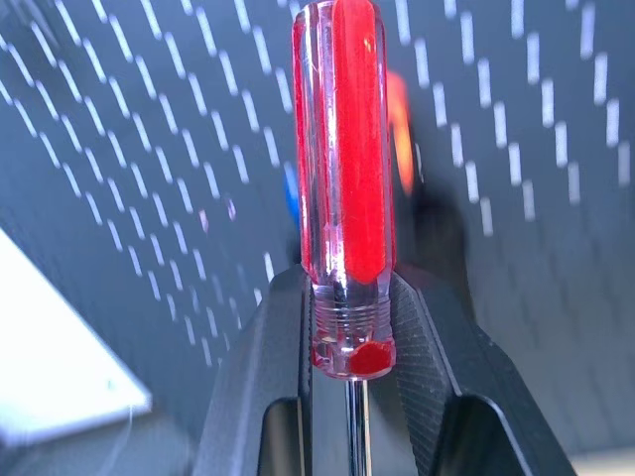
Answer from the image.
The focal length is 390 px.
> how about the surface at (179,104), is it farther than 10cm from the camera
Yes.
